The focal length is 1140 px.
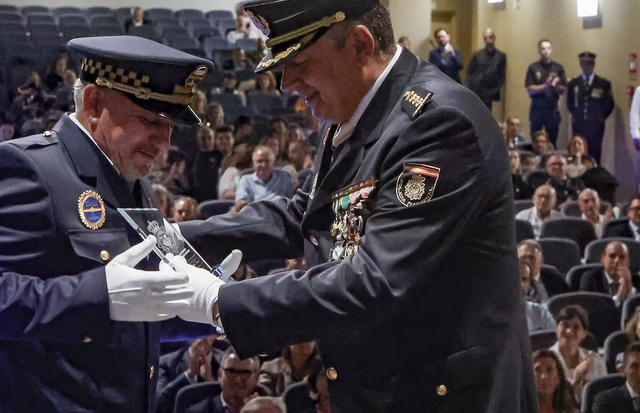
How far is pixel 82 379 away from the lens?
200 centimetres

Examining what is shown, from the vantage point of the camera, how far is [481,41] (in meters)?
16.4

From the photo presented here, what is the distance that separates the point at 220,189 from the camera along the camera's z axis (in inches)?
344

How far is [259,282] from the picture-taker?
6.41ft

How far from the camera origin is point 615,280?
707cm

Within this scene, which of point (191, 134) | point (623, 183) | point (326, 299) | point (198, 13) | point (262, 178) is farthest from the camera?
point (198, 13)

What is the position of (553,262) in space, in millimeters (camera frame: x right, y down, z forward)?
(1521, 364, 7511)

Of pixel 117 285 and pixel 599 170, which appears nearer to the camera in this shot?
pixel 117 285

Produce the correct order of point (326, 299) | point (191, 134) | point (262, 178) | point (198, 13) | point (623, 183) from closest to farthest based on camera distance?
point (326, 299) < point (262, 178) < point (191, 134) < point (623, 183) < point (198, 13)

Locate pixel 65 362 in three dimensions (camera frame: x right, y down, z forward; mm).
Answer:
(-449, 275, 1995)

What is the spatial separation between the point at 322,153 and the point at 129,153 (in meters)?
0.37

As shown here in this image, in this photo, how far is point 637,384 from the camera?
5456 millimetres

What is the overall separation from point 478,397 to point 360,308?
265mm

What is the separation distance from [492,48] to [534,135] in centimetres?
273

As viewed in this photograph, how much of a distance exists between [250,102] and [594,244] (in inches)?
220

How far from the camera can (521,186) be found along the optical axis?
942 centimetres

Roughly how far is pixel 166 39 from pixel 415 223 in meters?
14.2

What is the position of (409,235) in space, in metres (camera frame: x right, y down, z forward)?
(0.14, 0.05, 1.85)

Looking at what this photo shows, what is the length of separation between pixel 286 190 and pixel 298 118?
3892 mm

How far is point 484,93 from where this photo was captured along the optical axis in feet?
46.3

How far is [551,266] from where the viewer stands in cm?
733

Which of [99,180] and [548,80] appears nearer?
[99,180]

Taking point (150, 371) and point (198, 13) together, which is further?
point (198, 13)
